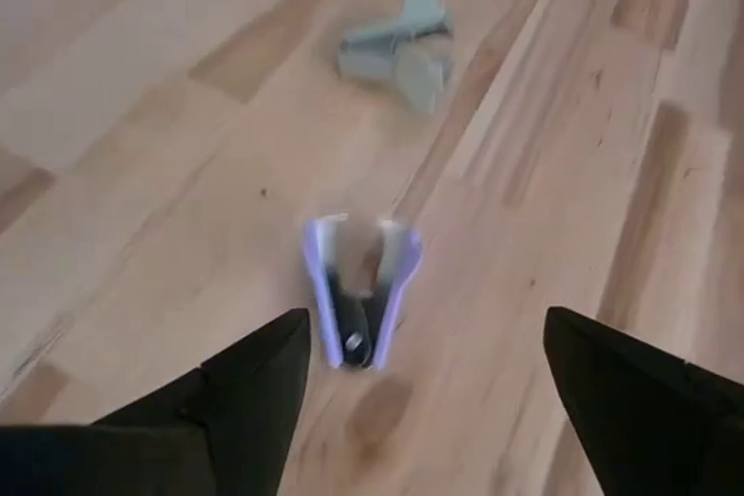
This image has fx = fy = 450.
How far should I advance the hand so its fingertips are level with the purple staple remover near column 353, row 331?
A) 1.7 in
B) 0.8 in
A
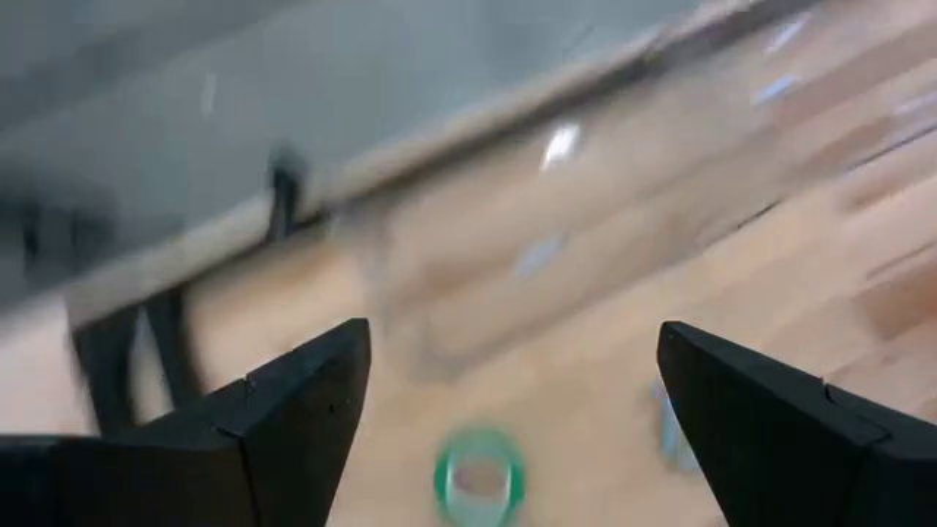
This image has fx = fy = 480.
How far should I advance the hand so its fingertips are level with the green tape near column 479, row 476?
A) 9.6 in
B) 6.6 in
B
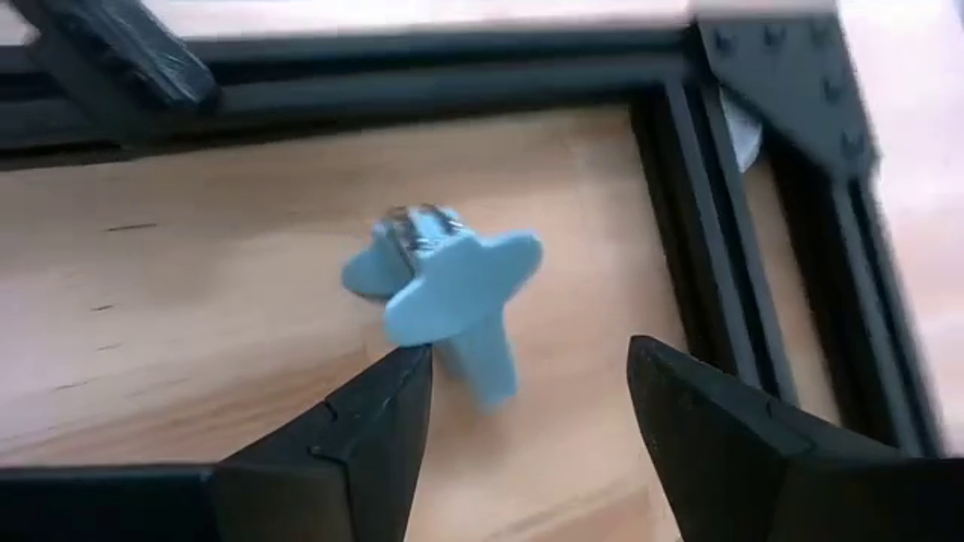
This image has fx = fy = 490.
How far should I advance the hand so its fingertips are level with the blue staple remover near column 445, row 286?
0.4 in.
